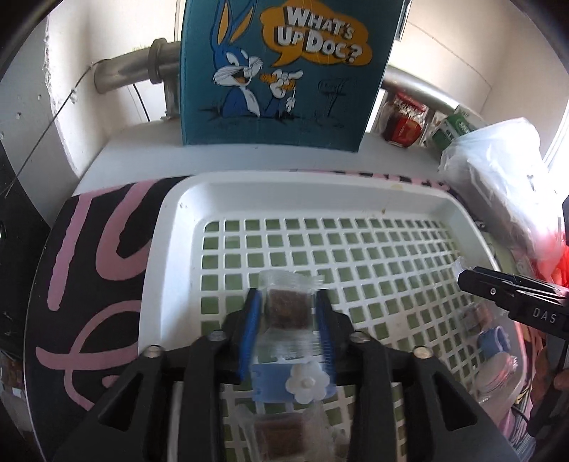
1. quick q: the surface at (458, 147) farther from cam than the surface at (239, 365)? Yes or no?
Yes.
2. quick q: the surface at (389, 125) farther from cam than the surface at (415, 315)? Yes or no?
Yes.
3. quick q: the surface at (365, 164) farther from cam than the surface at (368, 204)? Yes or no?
Yes.
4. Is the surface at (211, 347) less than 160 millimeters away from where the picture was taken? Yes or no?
Yes.
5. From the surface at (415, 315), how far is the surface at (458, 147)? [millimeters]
About 336 millimeters.
